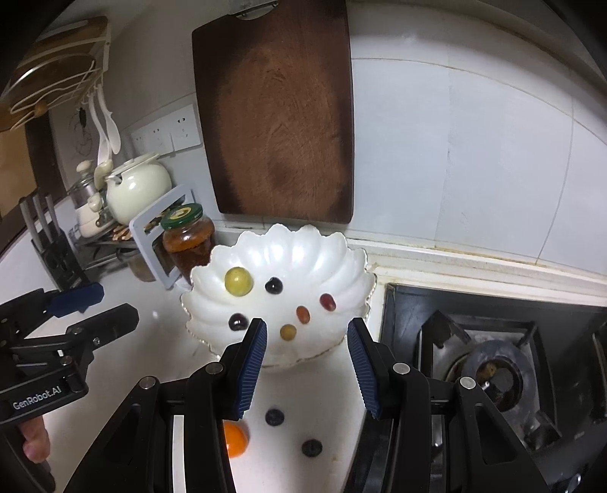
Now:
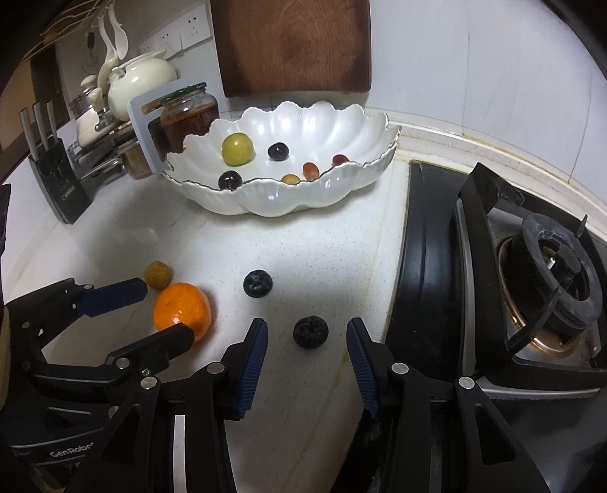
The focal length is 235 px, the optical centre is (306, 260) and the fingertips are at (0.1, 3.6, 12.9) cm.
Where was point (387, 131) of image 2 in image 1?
[366, 273]
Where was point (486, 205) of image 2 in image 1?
[440, 341]
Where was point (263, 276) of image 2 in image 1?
[278, 414]
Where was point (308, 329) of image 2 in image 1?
[310, 449]
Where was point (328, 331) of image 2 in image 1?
[323, 447]
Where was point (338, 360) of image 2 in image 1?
[330, 460]
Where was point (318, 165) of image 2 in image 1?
[309, 310]
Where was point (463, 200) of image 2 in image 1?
[422, 338]
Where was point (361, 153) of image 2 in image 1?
[345, 287]
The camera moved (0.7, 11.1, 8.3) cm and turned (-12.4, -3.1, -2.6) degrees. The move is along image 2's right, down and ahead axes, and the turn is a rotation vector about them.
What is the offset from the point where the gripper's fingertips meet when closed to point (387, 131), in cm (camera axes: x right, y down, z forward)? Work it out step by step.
Match in image 1: (366, 273)
Lens distortion: too large to triangulate
Depth ≈ 23.8 cm
Right of the camera ≈ 9.7 cm
Down from the camera ≈ -15.5 cm
Offset = (right, down, depth) − fingertips = (9.7, -15.5, 23.8) − (0.1, 3.6, 12.9) = (9.6, -19.1, 10.9) cm
Would the fingertips close on that exact spot? no
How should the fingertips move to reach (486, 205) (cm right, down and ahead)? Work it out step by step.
Match in image 1: (440, 341)
Lens distortion: too large to triangulate
Depth ≈ 17.7 cm
Right of the camera ≈ 17.8 cm
Down from the camera ≈ -5.5 cm
Offset = (right, down, depth) − fingertips = (17.8, -5.5, 17.7) − (0.1, 3.6, 12.9) = (17.7, -9.1, 4.8) cm
Would the fingertips close on that exact spot? no
